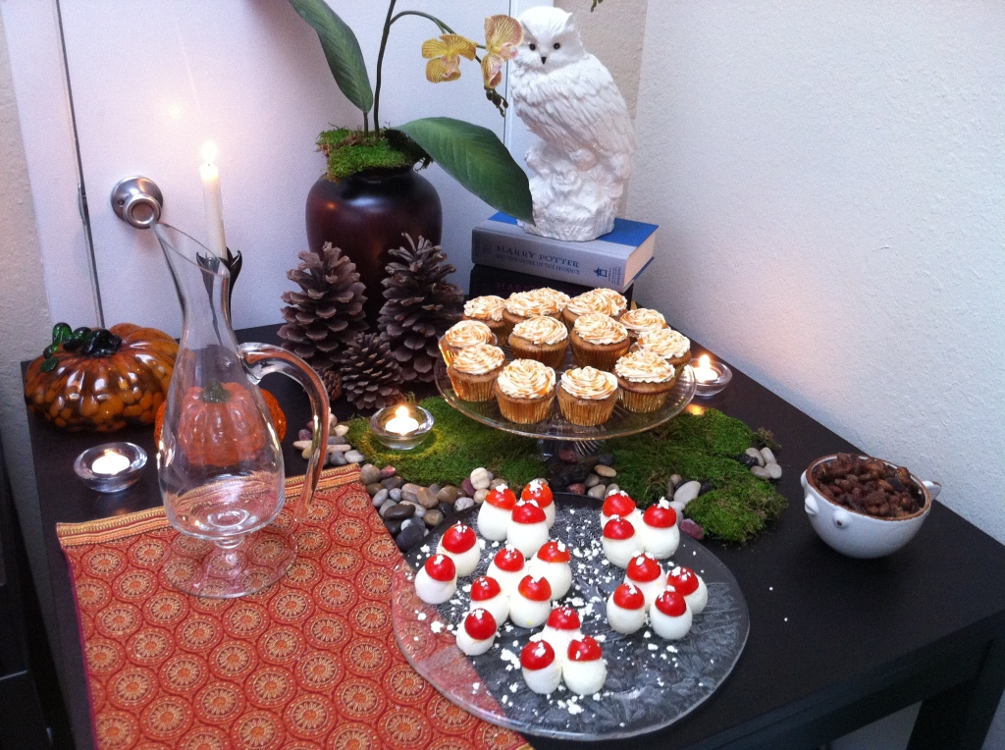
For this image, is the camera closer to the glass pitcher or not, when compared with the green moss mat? Yes.
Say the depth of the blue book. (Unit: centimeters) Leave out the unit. 153
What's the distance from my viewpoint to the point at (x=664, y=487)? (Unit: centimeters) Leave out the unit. 127
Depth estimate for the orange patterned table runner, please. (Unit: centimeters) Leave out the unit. 105
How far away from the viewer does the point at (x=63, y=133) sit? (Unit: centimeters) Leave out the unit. 140
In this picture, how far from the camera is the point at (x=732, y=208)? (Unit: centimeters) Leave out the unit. 156
